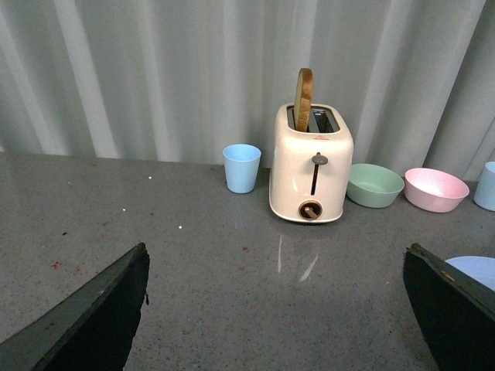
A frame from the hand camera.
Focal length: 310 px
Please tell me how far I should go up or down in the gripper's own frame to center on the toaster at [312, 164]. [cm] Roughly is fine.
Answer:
For the arm to point straight at the toaster at [312, 164], its up/down shift in the gripper's frame is 14 cm down.
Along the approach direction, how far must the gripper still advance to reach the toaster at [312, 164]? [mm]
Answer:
The toaster at [312, 164] is 362 mm ahead.
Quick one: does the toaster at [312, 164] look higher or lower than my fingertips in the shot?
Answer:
The toaster at [312, 164] is higher in the shot.
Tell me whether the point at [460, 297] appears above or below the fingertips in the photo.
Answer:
The point at [460, 297] appears below the fingertips in the photo.
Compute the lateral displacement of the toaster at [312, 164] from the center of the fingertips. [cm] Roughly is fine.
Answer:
9 cm to the right to line up with the toaster at [312, 164].
